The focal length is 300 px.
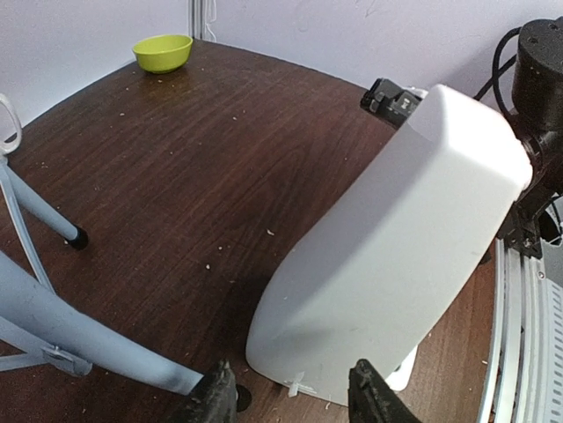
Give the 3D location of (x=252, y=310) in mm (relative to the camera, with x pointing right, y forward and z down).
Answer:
(-29, 228, 72)

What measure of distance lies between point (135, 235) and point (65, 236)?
6.8 centimetres

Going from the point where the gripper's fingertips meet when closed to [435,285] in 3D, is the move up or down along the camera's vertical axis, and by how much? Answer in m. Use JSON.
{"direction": "up", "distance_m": 0.031}

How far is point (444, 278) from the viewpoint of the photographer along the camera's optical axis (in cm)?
8.8

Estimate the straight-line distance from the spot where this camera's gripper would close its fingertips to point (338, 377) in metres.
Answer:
0.075

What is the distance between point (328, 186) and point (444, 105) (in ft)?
0.847

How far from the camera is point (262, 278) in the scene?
24.8cm

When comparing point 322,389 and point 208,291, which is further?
point 208,291

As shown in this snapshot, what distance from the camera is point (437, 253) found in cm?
8.3

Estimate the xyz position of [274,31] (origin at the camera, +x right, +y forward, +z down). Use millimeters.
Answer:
(-33, 575, -425)

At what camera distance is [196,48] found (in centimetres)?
55.4

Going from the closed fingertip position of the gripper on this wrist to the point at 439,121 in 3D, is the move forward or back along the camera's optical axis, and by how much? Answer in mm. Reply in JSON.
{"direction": "back", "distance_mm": 23}

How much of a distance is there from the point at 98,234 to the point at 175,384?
20.9cm

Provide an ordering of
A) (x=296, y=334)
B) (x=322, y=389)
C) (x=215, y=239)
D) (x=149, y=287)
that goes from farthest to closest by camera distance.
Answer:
(x=215, y=239) > (x=149, y=287) > (x=322, y=389) > (x=296, y=334)

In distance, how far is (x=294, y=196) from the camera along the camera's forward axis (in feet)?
1.018

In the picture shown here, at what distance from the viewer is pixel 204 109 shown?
395 millimetres

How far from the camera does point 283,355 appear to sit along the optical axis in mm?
155

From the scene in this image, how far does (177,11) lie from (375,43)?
1.508ft

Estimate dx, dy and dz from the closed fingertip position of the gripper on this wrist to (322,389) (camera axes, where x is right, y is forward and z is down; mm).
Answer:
(20, 78, 56)

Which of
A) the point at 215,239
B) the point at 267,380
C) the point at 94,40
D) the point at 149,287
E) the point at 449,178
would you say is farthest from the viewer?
the point at 94,40

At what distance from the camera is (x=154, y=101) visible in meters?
0.399

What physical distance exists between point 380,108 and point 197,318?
20.0 centimetres

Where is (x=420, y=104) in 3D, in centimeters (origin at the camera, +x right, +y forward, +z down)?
(4.1, 8.2, -3.7)

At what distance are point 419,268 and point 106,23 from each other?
63.6 centimetres

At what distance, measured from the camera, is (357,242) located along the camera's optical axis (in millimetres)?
94

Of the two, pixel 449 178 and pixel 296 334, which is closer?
pixel 449 178

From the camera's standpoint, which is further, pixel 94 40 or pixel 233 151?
pixel 94 40
